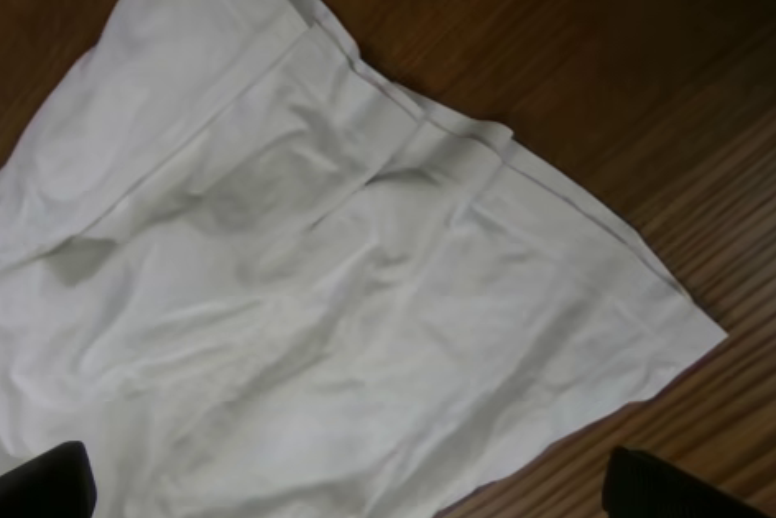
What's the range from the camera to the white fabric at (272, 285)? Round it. Roughly 12 inches.
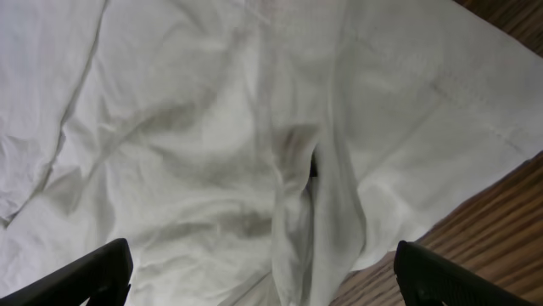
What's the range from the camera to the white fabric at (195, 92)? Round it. Roughly 6 inches.
